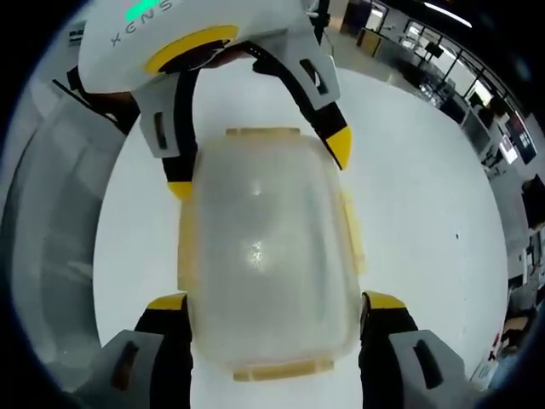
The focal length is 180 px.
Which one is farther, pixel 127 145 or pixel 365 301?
pixel 127 145

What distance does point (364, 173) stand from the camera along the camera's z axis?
225mm

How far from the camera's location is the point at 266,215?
0.169m

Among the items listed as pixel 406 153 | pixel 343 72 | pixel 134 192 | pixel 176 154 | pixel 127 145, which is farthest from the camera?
pixel 343 72

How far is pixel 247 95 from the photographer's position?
268mm

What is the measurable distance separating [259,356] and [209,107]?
1.106ft

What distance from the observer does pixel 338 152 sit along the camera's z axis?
13.1cm

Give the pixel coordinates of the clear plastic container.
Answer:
[264,256]

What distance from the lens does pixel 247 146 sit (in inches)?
7.08

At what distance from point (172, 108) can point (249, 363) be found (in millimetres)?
202

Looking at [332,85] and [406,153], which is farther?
[406,153]

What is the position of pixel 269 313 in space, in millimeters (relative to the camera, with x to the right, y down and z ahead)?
(-5, 89, 138)

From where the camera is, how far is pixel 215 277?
14.4 centimetres

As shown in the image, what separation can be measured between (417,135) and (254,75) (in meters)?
0.395

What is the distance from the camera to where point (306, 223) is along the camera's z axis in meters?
0.168

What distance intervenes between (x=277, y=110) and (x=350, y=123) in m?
0.127

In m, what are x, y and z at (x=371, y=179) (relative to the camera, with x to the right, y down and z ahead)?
(0.134, -0.042, 0.222)

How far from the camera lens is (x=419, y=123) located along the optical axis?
1.069ft
